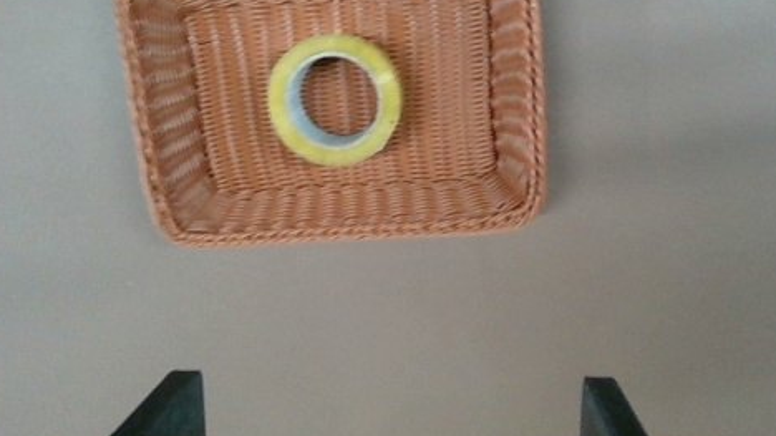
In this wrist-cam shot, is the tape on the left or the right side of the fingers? Left, as far as I can tell.
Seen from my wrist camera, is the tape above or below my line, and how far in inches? Looks like 2.1in up.
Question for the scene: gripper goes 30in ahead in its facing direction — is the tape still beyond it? no
